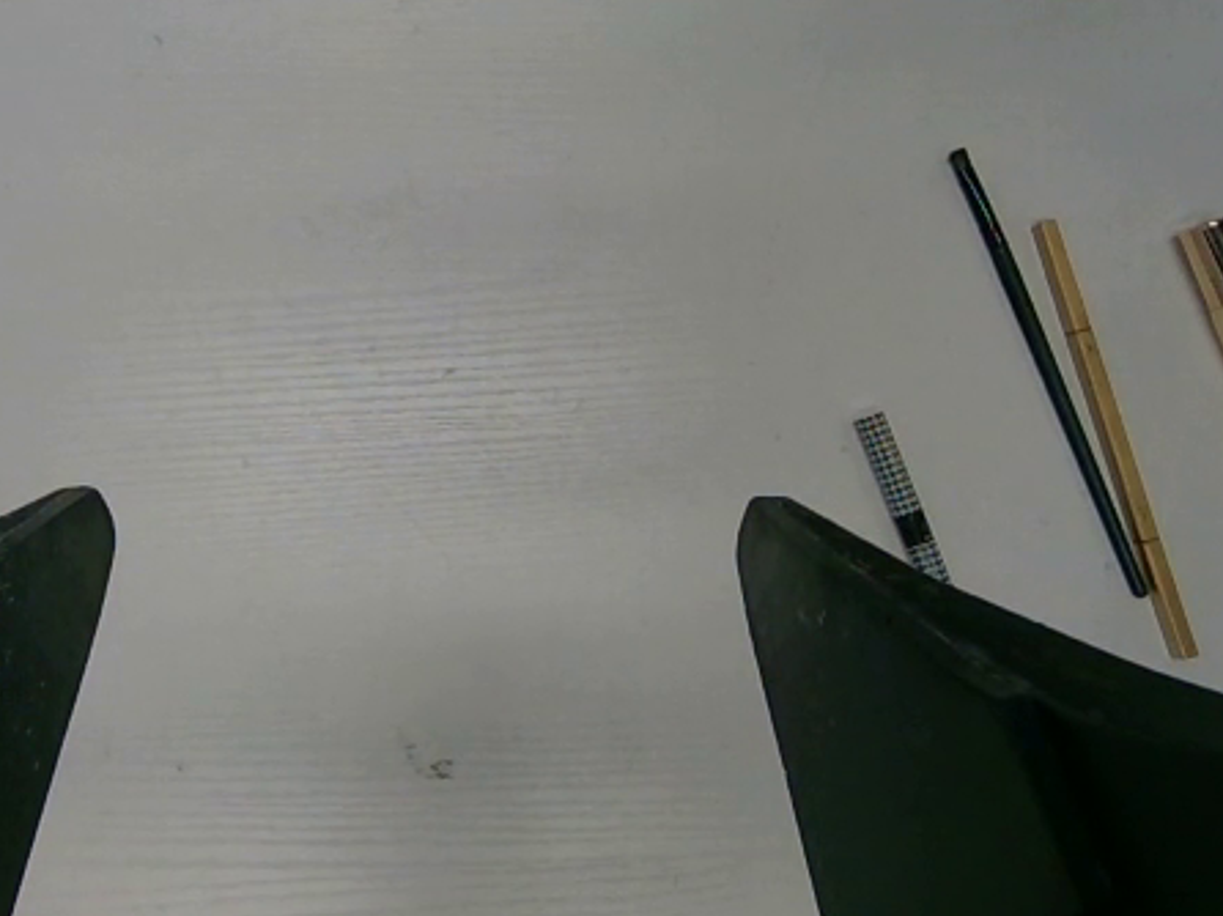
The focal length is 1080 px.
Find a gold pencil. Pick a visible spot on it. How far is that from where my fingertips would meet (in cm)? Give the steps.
Where the fingertips would meet: pixel (423, 515), depth ≈ 14.9 cm
Gold pencil: pixel (1073, 319), depth ≈ 36.3 cm
Forward = object depth - fingertip depth = 36.3 - 14.9 = 21.4 cm
Right of the fingertips ≈ 21.4 cm
Down from the fingertips ≈ -4.2 cm
Total distance = √(forward² + right² + down²) = √(21.4² + 21.4² + (-4.2)²) = 30.6 cm
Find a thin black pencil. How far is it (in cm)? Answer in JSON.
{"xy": [1018, 300], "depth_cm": 36.5}
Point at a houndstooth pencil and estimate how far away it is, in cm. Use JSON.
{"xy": [873, 429], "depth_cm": 35.9}
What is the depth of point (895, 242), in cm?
37.0
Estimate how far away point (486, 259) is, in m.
0.370
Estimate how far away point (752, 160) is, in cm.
37.4
